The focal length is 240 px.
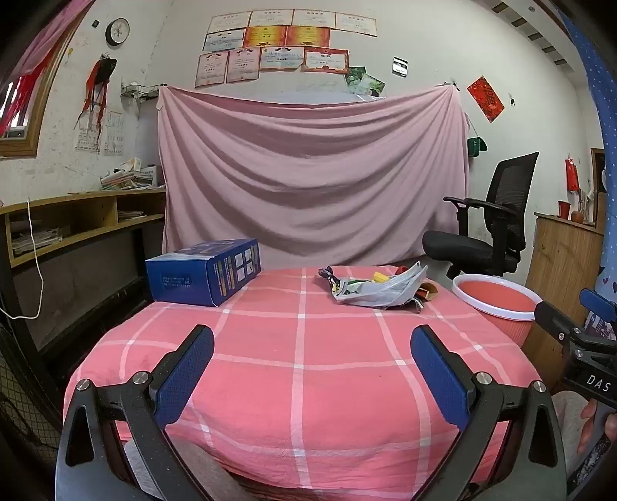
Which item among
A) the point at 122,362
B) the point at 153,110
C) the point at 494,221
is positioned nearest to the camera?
the point at 122,362

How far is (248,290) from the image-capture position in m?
0.399

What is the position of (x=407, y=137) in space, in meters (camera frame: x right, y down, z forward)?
(0.562, -0.708, 1.148)

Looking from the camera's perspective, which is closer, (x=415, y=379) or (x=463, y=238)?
(x=415, y=379)

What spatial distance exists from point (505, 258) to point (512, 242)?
16.6 cm

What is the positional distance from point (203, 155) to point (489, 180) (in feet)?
6.126

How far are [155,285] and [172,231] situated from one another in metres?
0.911

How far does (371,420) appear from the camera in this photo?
15.1cm

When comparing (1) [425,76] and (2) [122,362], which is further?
(1) [425,76]

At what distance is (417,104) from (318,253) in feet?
3.623

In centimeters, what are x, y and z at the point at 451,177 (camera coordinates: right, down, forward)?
(87.1, -50.5, 119.6)

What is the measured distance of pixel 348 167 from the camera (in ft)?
3.848

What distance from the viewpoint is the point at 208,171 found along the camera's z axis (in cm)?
108.8

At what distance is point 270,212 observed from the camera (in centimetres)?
119.3

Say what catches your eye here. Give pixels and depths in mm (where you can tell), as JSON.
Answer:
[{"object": "blue cardboard box", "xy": [204, 272], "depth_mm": 310}, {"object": "black office chair", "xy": [486, 231]}, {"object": "pink checked table cover", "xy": [301, 358], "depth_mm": 229}]

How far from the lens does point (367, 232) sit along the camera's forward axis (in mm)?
1258

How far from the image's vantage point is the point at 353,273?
0.540 meters

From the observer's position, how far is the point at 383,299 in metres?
0.329
